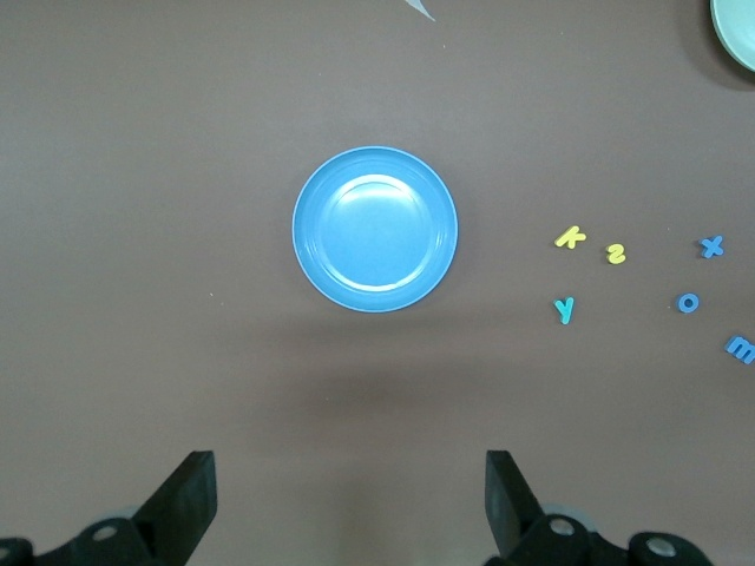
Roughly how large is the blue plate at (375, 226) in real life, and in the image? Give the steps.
Actual size ≈ 19.7 cm
Edges: (375, 146), (375, 311)
Apparent size = 311 - 146 = 165 px
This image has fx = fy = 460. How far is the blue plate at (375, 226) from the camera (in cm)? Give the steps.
Distance from the camera = focal length × actual size / apparent size = 460 × 19.7 / 165 = 54.9 cm
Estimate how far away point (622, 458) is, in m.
0.61
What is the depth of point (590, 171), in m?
0.56
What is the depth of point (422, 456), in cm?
61.7
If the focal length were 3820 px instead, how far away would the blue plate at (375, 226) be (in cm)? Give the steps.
Distance from the camera = focal length × actual size / apparent size = 3820 × 19.7 / 165 = 456.1 cm
